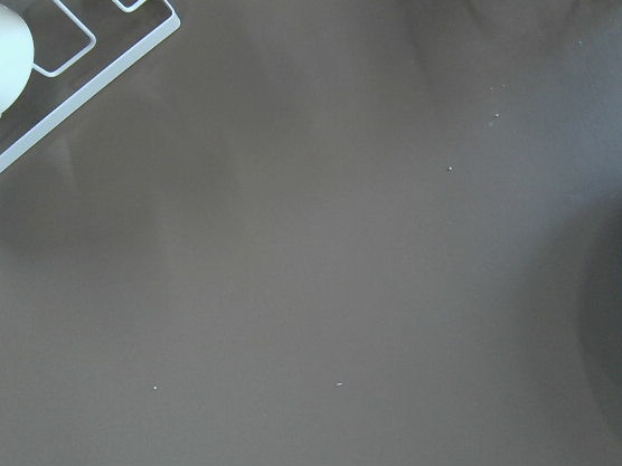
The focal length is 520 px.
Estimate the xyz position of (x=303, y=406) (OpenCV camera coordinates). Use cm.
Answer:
(-0.5, 11.4, 34.2)

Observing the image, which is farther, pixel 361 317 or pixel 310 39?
pixel 310 39

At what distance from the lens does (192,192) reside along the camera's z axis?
367 millimetres

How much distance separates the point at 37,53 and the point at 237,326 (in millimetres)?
255

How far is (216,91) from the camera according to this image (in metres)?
0.376

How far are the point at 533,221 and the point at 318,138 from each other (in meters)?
0.155

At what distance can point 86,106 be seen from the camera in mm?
382

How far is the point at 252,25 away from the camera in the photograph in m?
0.381

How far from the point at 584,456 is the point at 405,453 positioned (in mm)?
111

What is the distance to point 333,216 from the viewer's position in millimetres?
357

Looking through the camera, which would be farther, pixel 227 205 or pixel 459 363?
pixel 227 205

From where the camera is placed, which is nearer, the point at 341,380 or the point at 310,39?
the point at 341,380

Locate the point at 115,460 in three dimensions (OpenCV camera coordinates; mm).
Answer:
(-131, 153, 346)

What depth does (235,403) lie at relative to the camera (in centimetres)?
34.5

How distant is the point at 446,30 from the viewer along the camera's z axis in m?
0.369

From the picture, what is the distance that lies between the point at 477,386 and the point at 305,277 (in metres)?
0.131

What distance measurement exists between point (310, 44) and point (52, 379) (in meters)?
0.298

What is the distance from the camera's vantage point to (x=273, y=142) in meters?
0.368

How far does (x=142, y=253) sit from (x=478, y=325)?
0.765ft

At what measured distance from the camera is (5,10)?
281mm

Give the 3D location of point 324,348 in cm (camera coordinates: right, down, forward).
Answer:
(0.9, 7.7, 34.6)
